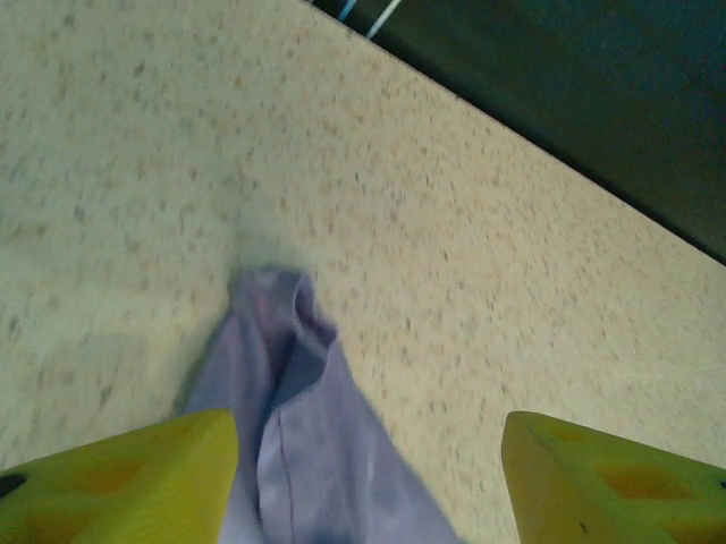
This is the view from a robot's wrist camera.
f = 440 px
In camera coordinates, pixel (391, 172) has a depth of 9.2 inches.
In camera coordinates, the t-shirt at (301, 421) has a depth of 7.0 inches.
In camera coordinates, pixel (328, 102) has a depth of 8.8 inches.
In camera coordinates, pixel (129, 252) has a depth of 6.5 inches.
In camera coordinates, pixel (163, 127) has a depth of 7.1 inches.
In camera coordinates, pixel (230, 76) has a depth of 7.8 inches.
